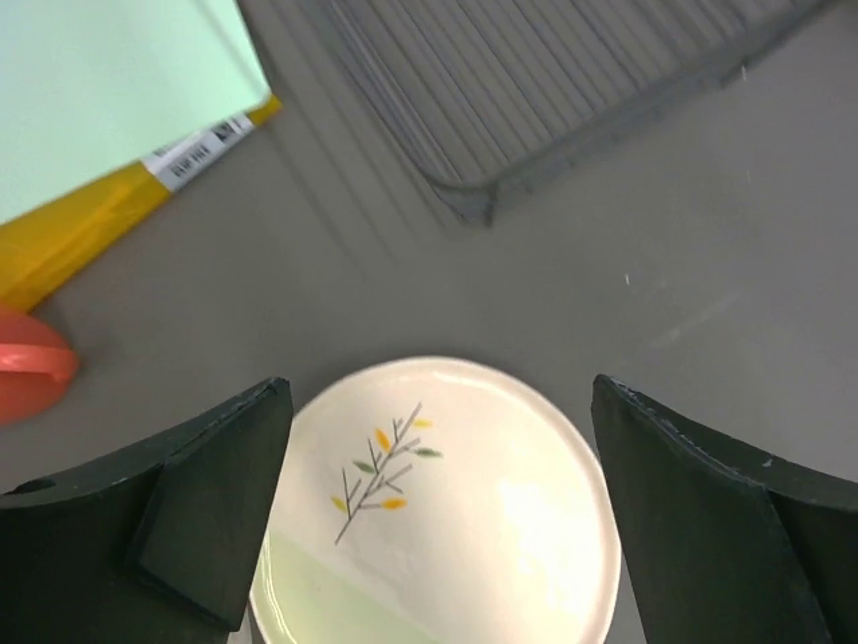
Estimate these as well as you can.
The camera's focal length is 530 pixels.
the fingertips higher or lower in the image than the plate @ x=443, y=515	higher
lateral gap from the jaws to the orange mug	left: 0.203 m
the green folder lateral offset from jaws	left: 0.226 m
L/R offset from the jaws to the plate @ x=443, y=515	right: 0.003 m
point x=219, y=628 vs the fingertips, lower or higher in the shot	lower
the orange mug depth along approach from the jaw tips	0.070 m
